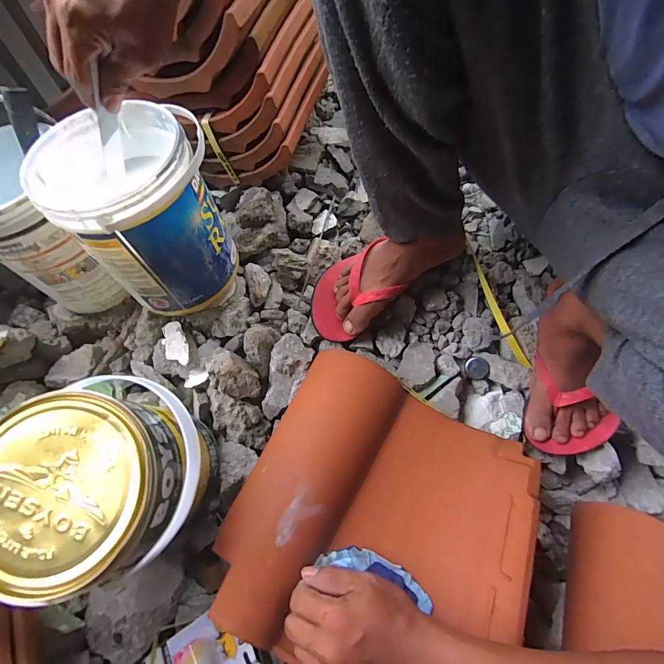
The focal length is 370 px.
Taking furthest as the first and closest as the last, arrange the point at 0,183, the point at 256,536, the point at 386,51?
1. the point at 0,183
2. the point at 256,536
3. the point at 386,51

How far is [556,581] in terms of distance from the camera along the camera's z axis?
1.581 feet

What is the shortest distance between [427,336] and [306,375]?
0.20 metres

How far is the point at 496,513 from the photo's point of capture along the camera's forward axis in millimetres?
424

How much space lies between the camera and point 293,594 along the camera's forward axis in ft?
1.20

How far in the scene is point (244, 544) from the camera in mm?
368

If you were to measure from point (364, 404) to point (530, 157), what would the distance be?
313 millimetres

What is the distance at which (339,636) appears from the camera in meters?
0.32

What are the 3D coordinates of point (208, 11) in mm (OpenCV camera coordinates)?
(-134, -348, 401)

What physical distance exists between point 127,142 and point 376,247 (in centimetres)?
35.6

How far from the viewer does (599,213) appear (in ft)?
1.09

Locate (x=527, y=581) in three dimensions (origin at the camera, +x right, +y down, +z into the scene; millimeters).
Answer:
(195, 249, 369)

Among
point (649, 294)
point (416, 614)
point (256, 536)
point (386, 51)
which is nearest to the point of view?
point (386, 51)

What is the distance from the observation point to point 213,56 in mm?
440

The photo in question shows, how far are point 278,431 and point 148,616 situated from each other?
0.825 ft

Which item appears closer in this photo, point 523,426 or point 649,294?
point 649,294

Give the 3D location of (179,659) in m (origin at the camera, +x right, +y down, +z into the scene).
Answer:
(-0.158, 0.340, 0.384)

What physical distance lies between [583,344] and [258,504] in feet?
1.50

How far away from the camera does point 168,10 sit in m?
0.30

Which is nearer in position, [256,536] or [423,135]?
[423,135]

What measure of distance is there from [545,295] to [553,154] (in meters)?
0.31

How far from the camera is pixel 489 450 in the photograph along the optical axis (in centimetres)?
47.8
